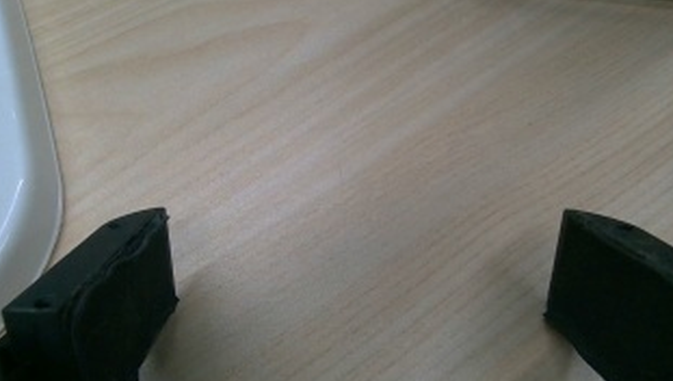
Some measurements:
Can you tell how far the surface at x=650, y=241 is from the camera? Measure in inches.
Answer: 3 inches
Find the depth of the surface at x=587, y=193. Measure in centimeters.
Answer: 12 centimeters
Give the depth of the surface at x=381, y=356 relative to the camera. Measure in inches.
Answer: 4 inches
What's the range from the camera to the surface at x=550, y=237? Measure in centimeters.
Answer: 12 centimeters
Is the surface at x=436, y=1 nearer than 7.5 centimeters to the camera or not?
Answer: No
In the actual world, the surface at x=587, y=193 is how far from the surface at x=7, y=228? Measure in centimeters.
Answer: 14 centimeters
